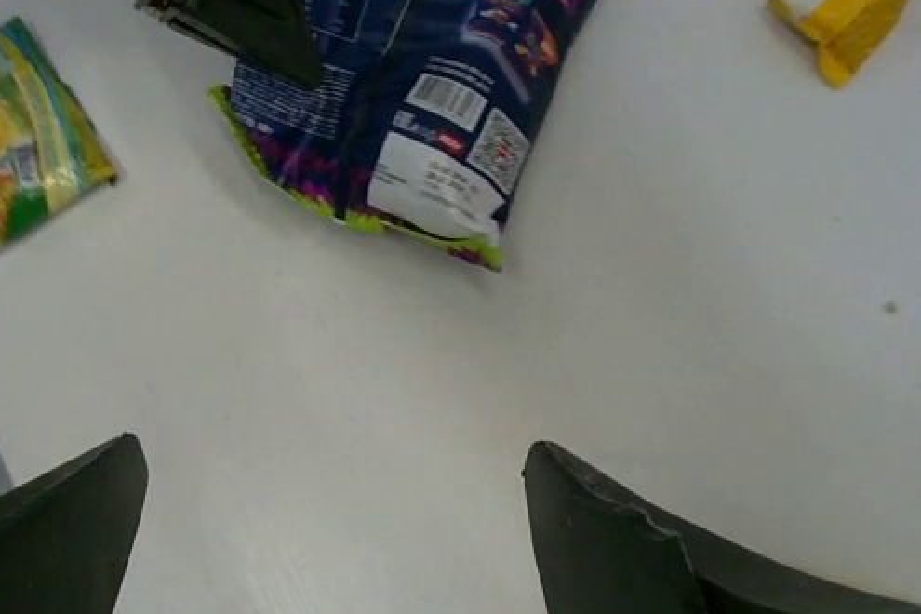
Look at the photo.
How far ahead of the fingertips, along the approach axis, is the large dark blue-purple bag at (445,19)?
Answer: Approximately 11.3 inches.
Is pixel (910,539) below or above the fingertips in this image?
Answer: Below.
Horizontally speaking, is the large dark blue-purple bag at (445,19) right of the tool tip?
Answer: yep
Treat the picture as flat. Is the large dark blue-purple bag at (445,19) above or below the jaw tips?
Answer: Above.
